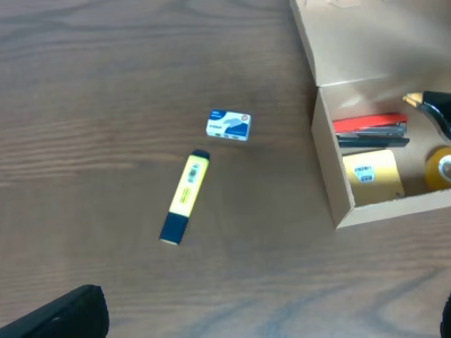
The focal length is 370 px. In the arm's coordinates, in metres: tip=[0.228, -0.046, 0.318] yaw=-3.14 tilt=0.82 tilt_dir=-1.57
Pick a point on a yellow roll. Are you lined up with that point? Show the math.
Yellow roll: pixel (450, 172)
Where the gripper would land if lowered vertically: (268, 312)
Error right in the picture ~ 0.219 m
Error up in the picture ~ 0.161 m
Picture right, in the arm's axes = (cos(yaw), sin(yaw)) = (cos(-3.14), sin(-3.14)) = (-1.000, -0.002)
Picture up, in the arm's axes = (-sin(yaw), cos(yaw)) = (0.002, -1.000)
Move = error right * picture right + error up * picture up = 0.219 * (-1.000, -0.002) + 0.161 * (0.002, -1.000) = (-0.219, -0.161) m
New position = tip + move = (0.228, -0.046) + (-0.219, -0.161) = (0.009, -0.207) m
Length of the move = sqrt((-0.219)**2 + (-0.161)**2) = 0.272 m
Lined up (within 0.02 m)? 0.272 >= 0.02, so no
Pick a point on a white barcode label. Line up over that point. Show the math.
White barcode label: pixel (364, 171)
Where the gripper would land if lowered vertically: (268, 312)
Error right in the picture ~ 0.113 m
Error up in the picture ~ 0.160 m
Picture right, in the arm's axes = (cos(yaw), sin(yaw)) = (cos(-3.14), sin(-3.14)) = (-1.000, -0.002)
Picture up, in the arm's axes = (-sin(yaw), cos(yaw)) = (0.002, -1.000)
Move = error right * picture right + error up * picture up = 0.113 * (-1.000, -0.002) + 0.160 * (0.002, -1.000) = (-0.113, -0.160) m
New position = tip + move = (0.228, -0.046) + (-0.113, -0.160) = (0.115, -0.206) m
Length of the move = sqrt((-0.113)**2 + (-0.160)**2) = 0.196 m
Lined up before moving (within 0.02 m)? 0.196 >= 0.02, so no
